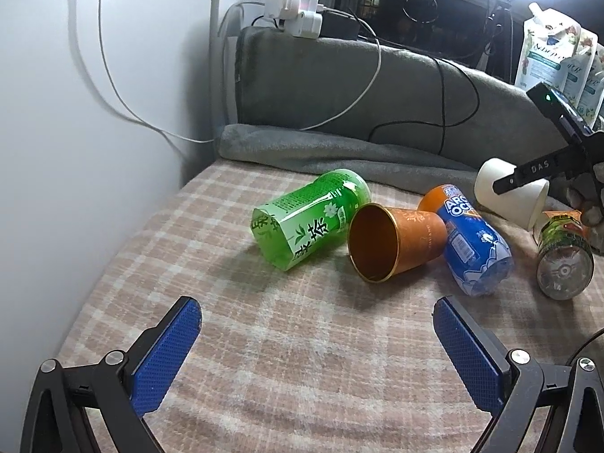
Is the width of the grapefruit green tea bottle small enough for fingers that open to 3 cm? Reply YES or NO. NO
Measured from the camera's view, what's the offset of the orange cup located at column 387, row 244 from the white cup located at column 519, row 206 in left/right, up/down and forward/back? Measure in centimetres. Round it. left by 18 cm / down by 4 cm / back by 0 cm
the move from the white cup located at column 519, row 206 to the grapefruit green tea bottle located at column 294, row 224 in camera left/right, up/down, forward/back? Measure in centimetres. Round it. left by 27 cm / down by 2 cm / back by 5 cm
